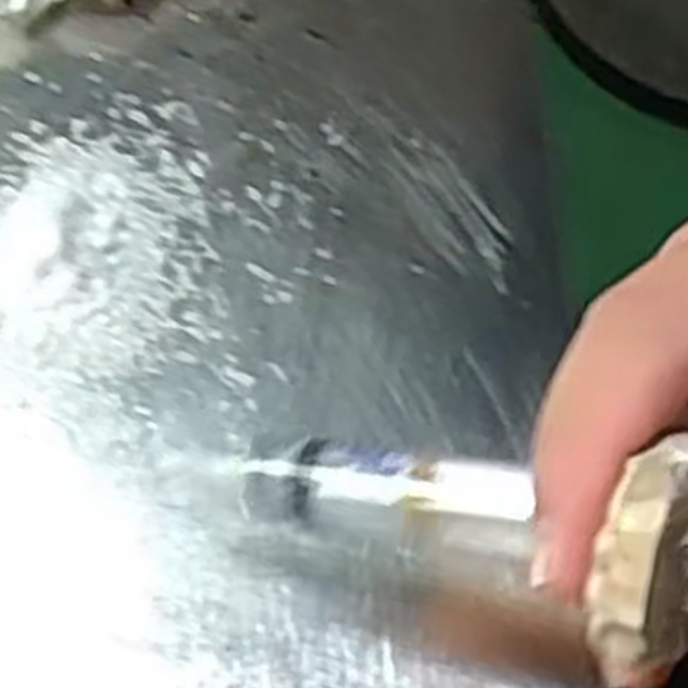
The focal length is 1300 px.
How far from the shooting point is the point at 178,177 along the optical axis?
0.315m

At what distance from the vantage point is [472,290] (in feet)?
1.011

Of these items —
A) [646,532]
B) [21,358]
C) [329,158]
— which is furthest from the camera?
[329,158]

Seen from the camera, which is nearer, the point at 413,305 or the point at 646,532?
the point at 646,532

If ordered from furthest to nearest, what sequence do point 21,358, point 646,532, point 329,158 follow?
point 329,158, point 21,358, point 646,532

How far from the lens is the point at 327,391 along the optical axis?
0.292 meters

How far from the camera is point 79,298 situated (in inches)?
11.61

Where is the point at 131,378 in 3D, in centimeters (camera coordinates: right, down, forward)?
(-4.8, 0.8, 29.0)

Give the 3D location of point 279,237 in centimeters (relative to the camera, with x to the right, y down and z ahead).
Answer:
(-1.5, -2.6, 31.0)

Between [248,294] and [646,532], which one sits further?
[248,294]

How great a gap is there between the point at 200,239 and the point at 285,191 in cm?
2.5

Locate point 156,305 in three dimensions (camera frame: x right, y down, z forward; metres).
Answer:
(-0.043, -0.009, 0.299)

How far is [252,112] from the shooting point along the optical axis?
325 millimetres

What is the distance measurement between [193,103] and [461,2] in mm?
80

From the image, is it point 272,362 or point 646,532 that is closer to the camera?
point 646,532

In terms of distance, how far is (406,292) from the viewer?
30.8 centimetres

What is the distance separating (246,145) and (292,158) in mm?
12

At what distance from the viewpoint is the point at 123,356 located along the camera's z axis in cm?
29.2

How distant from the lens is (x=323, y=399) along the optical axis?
0.956ft

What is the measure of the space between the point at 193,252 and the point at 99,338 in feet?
0.104

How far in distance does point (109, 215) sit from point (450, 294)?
0.272 ft

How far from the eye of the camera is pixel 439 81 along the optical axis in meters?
0.337

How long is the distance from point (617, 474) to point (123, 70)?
185mm
